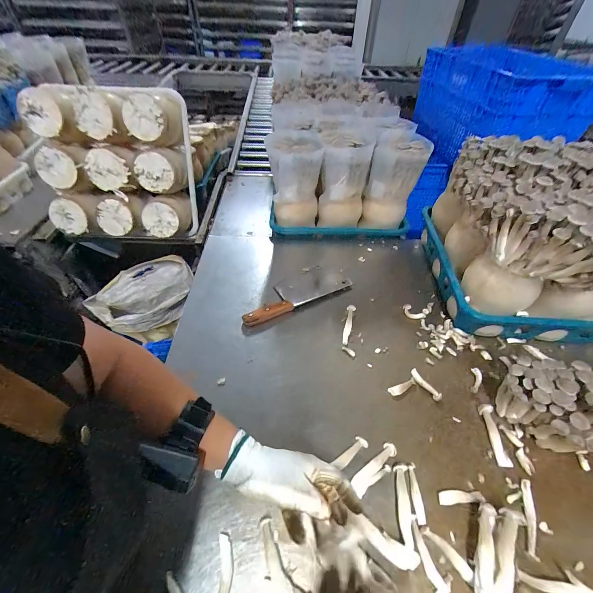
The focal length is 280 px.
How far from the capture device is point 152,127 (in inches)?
29.56

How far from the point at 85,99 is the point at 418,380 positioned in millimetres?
1043

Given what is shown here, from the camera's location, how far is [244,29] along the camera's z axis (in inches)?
73.19

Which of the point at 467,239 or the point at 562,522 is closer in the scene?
the point at 562,522

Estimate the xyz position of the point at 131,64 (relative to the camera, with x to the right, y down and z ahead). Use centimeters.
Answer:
(-107.1, -150.8, 183.2)

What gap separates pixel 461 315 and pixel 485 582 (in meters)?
0.442

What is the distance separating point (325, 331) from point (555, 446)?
0.439 meters

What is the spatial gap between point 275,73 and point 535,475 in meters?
1.896

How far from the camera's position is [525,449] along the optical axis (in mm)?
486

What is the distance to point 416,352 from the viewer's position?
618mm

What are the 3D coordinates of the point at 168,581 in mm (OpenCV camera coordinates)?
(-167, 370, 366)

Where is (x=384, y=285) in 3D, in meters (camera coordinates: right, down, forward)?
(0.235, -0.030, 0.758)

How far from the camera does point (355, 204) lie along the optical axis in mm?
834

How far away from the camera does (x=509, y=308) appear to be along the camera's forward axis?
0.587 m

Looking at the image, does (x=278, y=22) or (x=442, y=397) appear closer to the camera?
(x=442, y=397)

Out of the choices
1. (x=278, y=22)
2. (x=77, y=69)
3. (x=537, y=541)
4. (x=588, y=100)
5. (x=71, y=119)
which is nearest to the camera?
(x=537, y=541)

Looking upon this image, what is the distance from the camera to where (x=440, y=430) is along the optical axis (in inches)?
19.92

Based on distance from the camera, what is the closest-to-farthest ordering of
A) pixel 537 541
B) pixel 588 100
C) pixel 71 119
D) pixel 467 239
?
1. pixel 537 541
2. pixel 467 239
3. pixel 71 119
4. pixel 588 100

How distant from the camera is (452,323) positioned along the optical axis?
2.193ft

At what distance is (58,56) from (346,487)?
1.999 m

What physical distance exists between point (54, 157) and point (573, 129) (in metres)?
1.650

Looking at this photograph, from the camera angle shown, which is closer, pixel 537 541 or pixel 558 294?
pixel 537 541

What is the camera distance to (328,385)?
0.561m
